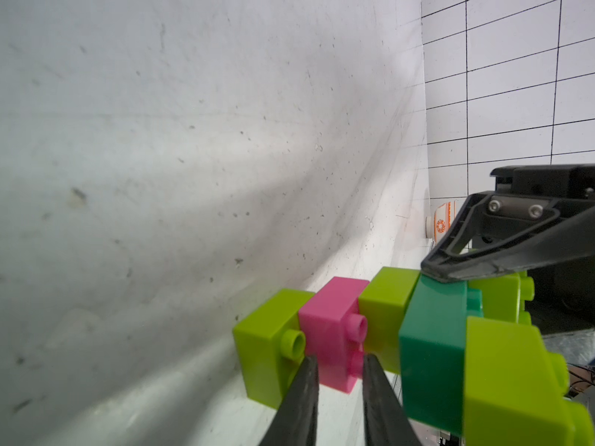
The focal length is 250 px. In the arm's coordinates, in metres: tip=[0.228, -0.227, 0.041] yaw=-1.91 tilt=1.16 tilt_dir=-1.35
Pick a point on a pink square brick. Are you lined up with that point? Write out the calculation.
Pink square brick: pixel (331, 324)
Going straight down, the gripper lands at: (325, 364)
Offset right in the picture ~ -0.005 m (as if seen from straight overhead; perspective puts the point's pixel right of the landing spot)
Offset up in the picture ~ 0.017 m
Picture right, in the arm's axes = (cos(yaw), sin(yaw)) = (cos(-1.91), sin(-1.91)) = (-0.333, -0.943)
Picture up, in the arm's axes = (-sin(yaw), cos(yaw)) = (0.943, -0.333)
Move = offset right * picture right + offset up * picture up = -0.005 * (-0.333, -0.943) + 0.017 * (0.943, -0.333) = (0.018, -0.001) m
Goal = tip + move = (0.228, -0.227) + (0.018, -0.001) = (0.246, -0.228) m
Length of the move = sqrt(0.018**2 + (-0.001)**2) = 0.018 m
Lined up (within 0.02 m)? 0.018 < 0.02, so yes
